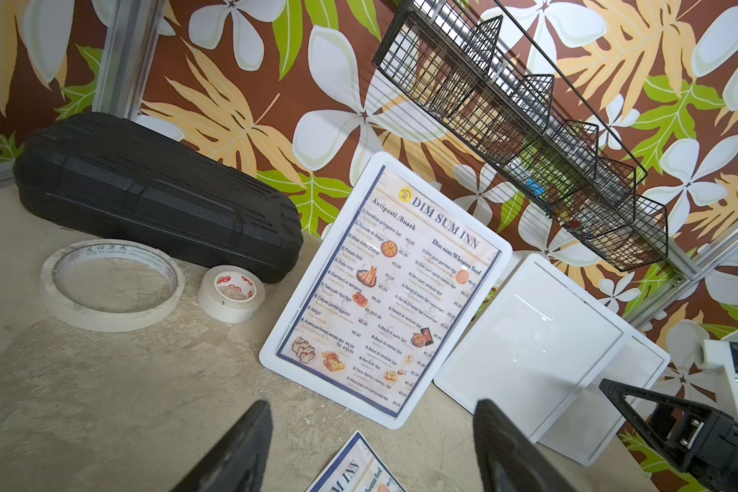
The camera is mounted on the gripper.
[request] gap between jaw tips and the flat menu near column 350, row 482, in mm? A rough figure will do. Tell me briefly.
[reply] About 197 mm straight-line.
